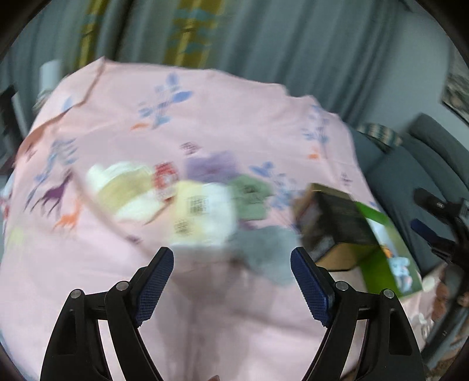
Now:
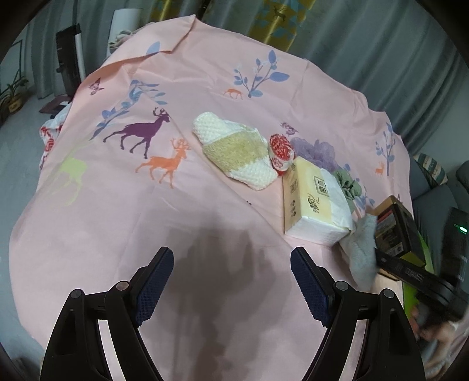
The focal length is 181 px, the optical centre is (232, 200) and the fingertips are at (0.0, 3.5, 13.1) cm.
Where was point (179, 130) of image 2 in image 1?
[79, 186]
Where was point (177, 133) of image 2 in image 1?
[77, 189]
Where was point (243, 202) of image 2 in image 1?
[125, 240]
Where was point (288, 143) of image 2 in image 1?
[170, 169]
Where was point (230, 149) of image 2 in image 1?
[111, 195]
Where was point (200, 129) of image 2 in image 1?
[92, 182]
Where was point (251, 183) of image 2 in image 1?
[135, 219]
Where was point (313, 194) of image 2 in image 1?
[181, 218]
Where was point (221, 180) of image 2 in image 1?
[111, 223]
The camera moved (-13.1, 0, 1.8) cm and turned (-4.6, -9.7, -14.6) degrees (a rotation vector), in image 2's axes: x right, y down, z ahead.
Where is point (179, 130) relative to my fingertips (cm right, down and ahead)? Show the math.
In image 1: (79, 186)
Lens distortion: too large to triangulate
Depth ≈ 25.3 cm
Right of the camera ≈ -8.1 cm
Down from the camera ≈ -10.6 cm
From the fingertips = (right, down, depth) − fingertips = (-8.1, -10.6, 25.3) − (0.0, 3.5, 13.1) = (-8.1, -14.1, 12.2) cm
Would closing now pinch that exact spot? no
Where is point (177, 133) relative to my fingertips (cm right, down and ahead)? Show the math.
In image 1: (77, 189)
Lens distortion: too large to triangulate
Depth ≈ 23.9 cm
Right of the camera ≈ -7.9 cm
Down from the camera ≈ -9.7 cm
From the fingertips = (right, down, depth) − fingertips = (-7.9, -9.7, 23.9) − (0.0, 3.5, 13.1) = (-7.9, -13.2, 10.8) cm
Would closing now pinch that exact spot? no
